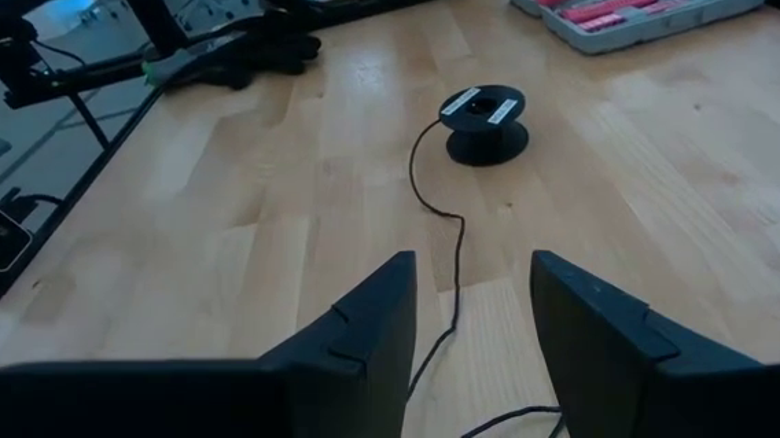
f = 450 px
left/right shift for the small round black spool at (481, 110) (m): 0.03 to the right
forward gap from the fingertips along the gripper's axis to the black disc at (470, 150) (m): 0.25
the small round black spool at (481, 110) camera depth (m): 0.35
